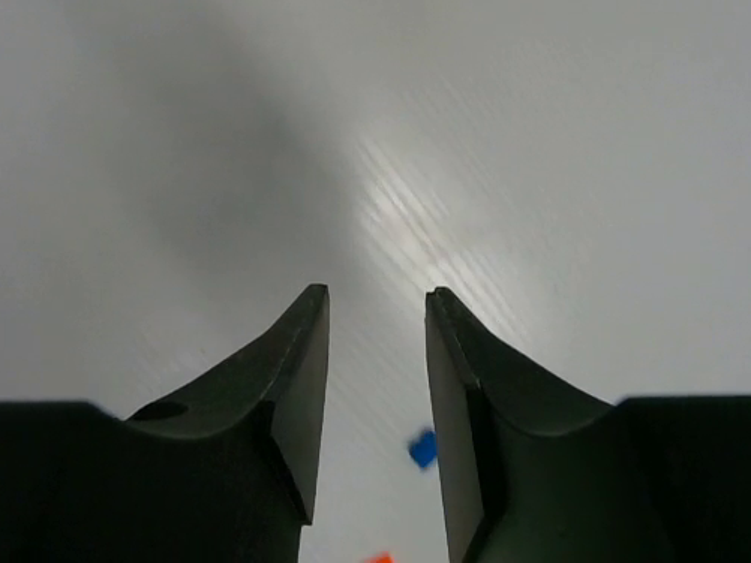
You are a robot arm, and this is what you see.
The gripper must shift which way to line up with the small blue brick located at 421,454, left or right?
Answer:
right
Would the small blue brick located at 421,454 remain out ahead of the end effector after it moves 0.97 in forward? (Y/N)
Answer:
N
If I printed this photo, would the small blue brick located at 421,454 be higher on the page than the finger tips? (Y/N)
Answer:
N
